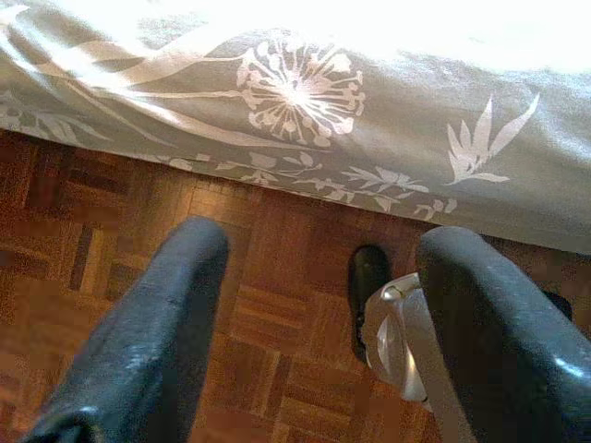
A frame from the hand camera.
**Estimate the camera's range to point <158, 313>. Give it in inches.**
2.4 in

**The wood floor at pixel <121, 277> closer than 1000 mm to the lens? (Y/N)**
Y

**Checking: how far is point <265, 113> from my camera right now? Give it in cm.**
27.1 cm

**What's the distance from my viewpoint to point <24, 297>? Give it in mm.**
737 mm

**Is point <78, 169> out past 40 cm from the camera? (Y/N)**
Y

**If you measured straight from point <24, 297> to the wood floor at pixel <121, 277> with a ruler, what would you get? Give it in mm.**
213 mm

